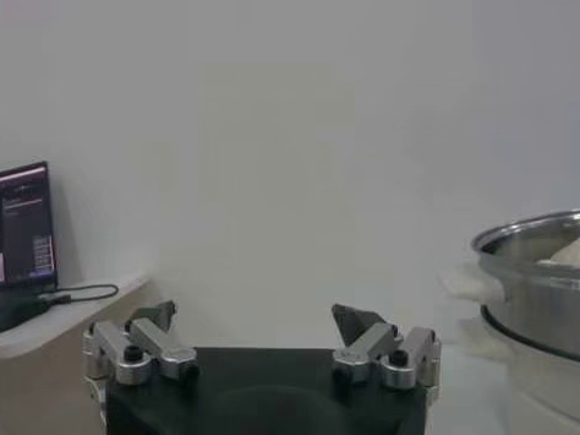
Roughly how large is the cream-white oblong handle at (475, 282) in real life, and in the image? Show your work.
Actual size ~ 6.0 cm
Edges: (440, 275), (503, 289)
Size in pixels = sqrt((503 - 440)**2 + (289 - 275)**2) = 65 px
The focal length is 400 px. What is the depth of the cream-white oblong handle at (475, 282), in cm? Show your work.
Depth = focal length * actual size / size in pixels = 400 * 6.0 / 65 = 36.9 cm
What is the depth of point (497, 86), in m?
0.64
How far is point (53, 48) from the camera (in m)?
0.84
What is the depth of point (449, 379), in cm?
58.7
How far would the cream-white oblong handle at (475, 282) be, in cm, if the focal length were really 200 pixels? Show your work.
Depth = focal length * actual size / size in pixels = 200 * 6.0 / 65 = 18.5 cm
